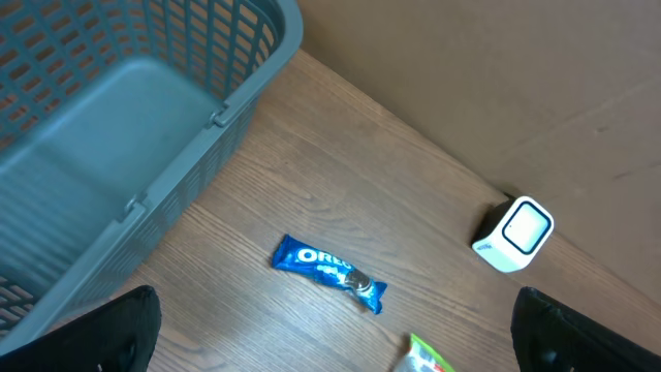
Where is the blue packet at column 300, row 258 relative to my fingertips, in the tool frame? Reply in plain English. The hand-frame displacement from the fingertips to the blue packet at column 300, row 258 is 50 mm to the left, 253 mm down and 344 mm forward.
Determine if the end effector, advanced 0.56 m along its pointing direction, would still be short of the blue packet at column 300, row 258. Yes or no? No.
